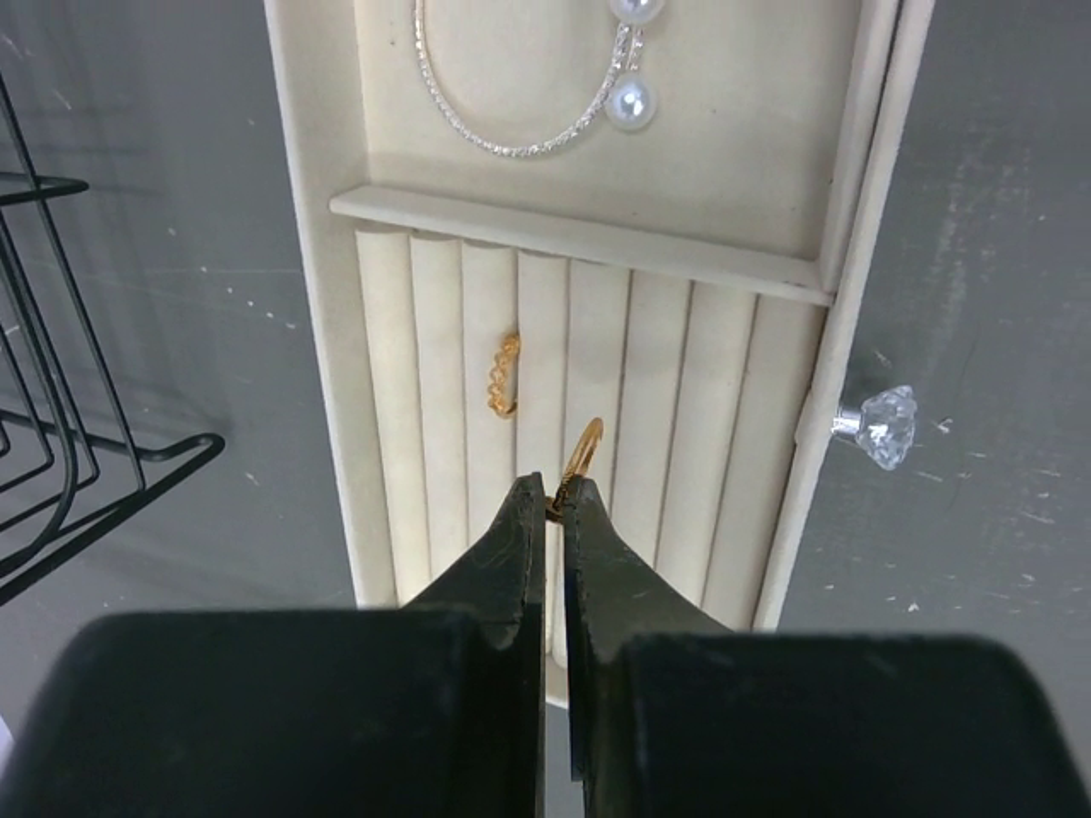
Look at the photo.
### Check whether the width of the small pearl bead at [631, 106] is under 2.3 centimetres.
Yes

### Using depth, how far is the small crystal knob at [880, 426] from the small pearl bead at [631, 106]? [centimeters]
Around 9.0 centimetres

